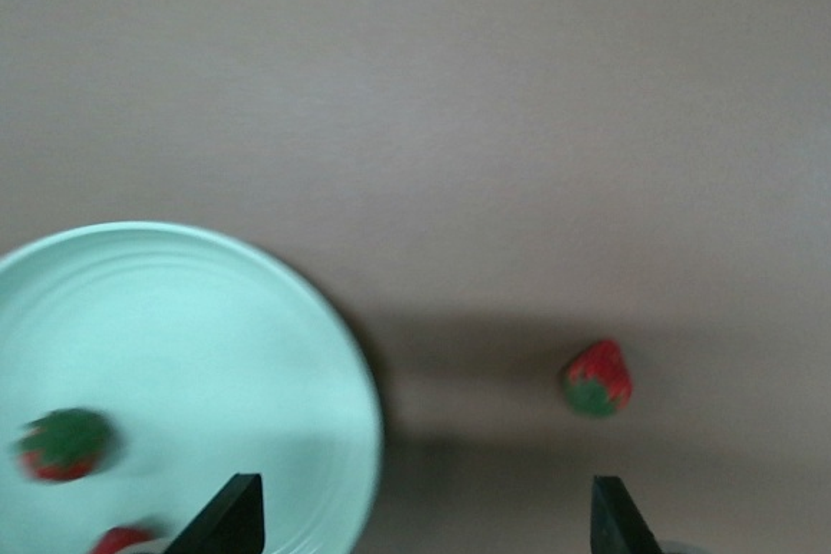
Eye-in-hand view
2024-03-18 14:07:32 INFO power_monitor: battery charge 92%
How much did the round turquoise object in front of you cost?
I can't tell from the photo.
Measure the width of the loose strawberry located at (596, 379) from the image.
3.0 cm
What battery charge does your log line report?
92%
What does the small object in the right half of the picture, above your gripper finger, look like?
A strawberry
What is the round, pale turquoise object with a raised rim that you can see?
It is a plate.
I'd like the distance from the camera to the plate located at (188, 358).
25.8 cm
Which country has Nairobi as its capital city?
Nairobi is the capital of Kenya.
